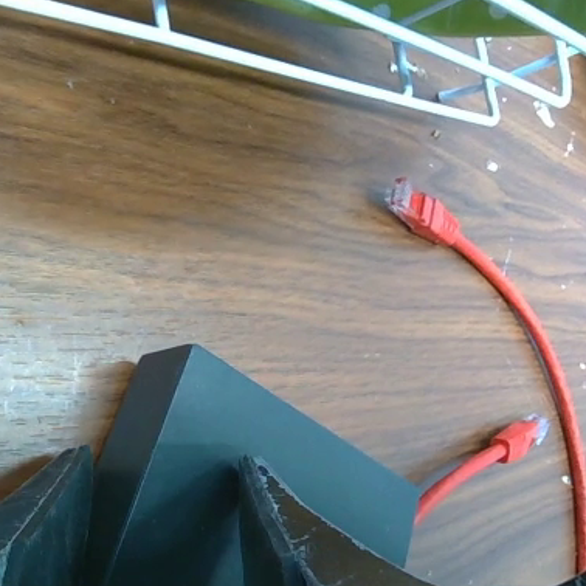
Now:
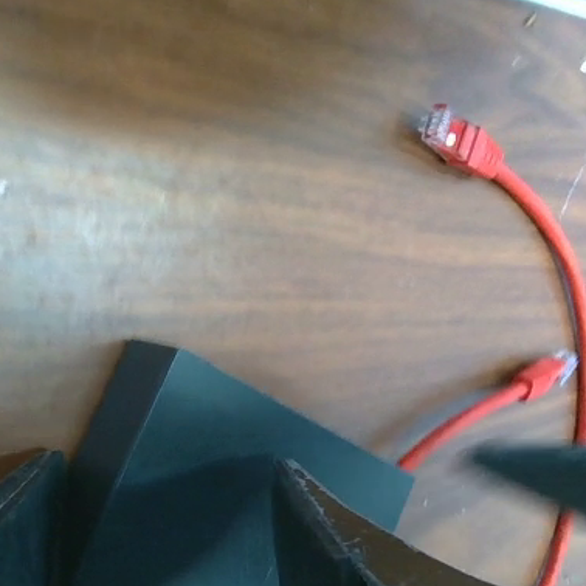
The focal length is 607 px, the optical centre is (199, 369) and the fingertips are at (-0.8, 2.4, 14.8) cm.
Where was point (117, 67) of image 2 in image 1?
[87, 177]
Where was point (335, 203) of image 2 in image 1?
[293, 286]
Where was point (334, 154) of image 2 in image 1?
[286, 243]
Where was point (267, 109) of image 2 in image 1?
[222, 207]
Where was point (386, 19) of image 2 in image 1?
[314, 134]
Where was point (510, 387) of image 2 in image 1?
[488, 449]
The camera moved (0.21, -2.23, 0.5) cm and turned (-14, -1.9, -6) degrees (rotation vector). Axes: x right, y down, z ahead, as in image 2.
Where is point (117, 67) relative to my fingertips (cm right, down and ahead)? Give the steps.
Same point in image 1: (87, 177)
Lens distortion: small
With the camera's turn undone = (87, 177) rotated by (14, 1.9, 6) degrees = (127, -13)
Parallax in y = -13 - 67 = -80 px
Pixels from centre = -13 - 369 = -382 px
Depth = (focal length * move down - pixels from centre * move ahead) / parallax = (607 * (-2.23) - (-382) * 0.5) / (-80) = (-1353.61 - (-191)) / (-80) = -1162.61 / (-80) = 14.5 cm
Right of the camera = (x - centre x) * depth / focal length = (117 - 199) * 14.5 / 607 = -2.0 cm
Down from the camera = (y - centre y) * depth / focal length = (67 - 369) * 14.5 / 607 = -7.2 cm
Offset = (right, down, depth) - fingertips = (-2.0, -7.2, 14.5) - (-0.8, 2.4, 14.8) = (-1.2, -9.6, -0.3) cm
Between the fingers? no
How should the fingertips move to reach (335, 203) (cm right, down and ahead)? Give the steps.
Same point in image 1: (293, 286)
Lens distortion: small
With the camera's turn undone = (293, 286) rotated by (14, 1.9, 6) degrees = (338, 138)
Parallax in y = 138 - 203 = -65 px
Pixels from centre = 138 - 369 = -231 px
Depth = (focal length * move down - pixels from centre * move ahead) / parallax = (607 * (-2.23) - (-231) * 0.5) / (-65) = (-1353.61 - (-115.5)) / (-65) = -1238.11 / (-65) = 19.0 cm
Right of the camera = (x - centre x) * depth / focal length = (335 - 199) * 19.0 / 607 = 4.3 cm
Down from the camera = (y - centre y) * depth / focal length = (203 - 369) * 19.0 / 607 = -5.2 cm
Offset = (right, down, depth) - fingertips = (4.3, -5.2, 19.0) - (-0.8, 2.4, 14.8) = (5.1, -7.6, 4.2) cm
Between the fingers? no
